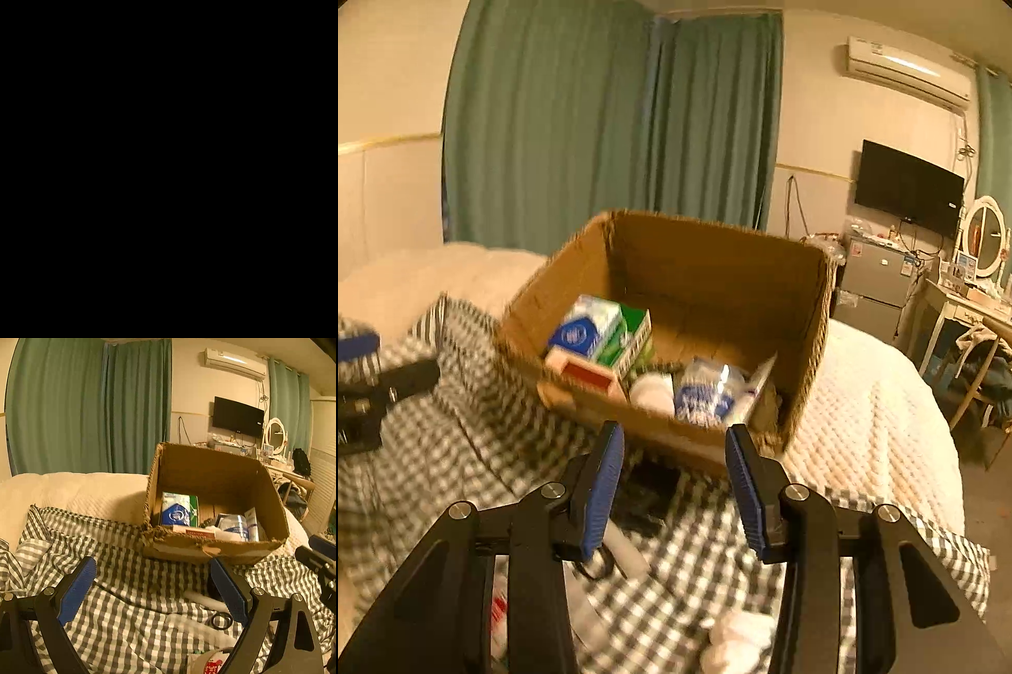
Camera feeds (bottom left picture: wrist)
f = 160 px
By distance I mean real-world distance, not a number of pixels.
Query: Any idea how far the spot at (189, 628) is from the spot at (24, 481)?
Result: 83.7 cm
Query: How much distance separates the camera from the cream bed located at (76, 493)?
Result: 46.0 cm
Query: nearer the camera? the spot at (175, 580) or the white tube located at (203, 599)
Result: the white tube located at (203, 599)
